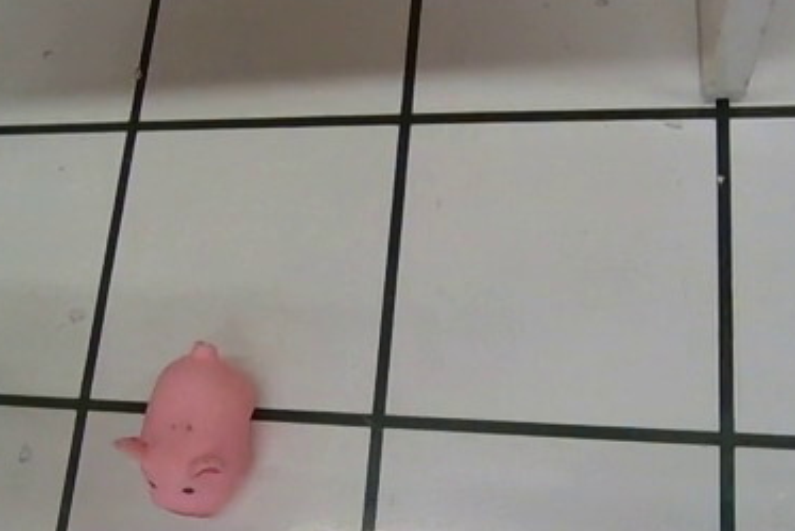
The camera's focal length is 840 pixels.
Q: How much is the width of the pink pig at pixel (192, 444)? Answer in centimeters.
A: Something like 3.4 cm.
